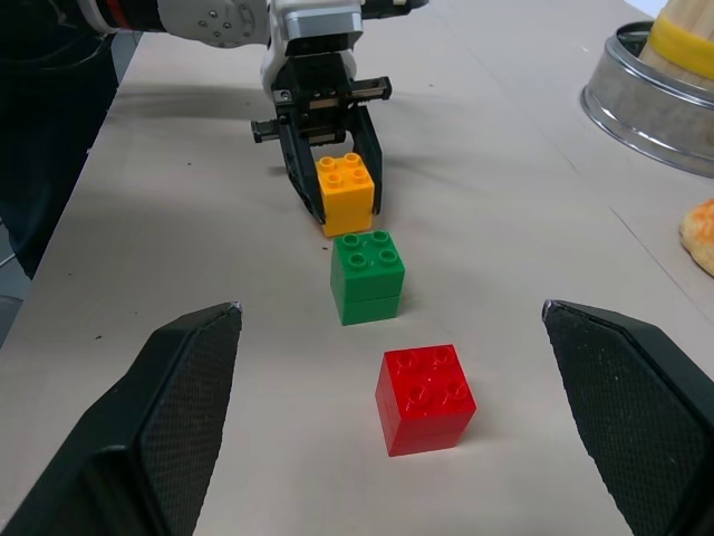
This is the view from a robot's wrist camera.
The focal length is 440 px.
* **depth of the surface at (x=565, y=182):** 0.338 metres
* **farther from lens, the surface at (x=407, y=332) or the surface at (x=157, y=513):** The surface at (x=407, y=332)
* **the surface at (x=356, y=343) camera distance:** 0.222 metres
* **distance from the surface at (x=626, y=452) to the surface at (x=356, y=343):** 0.155 metres
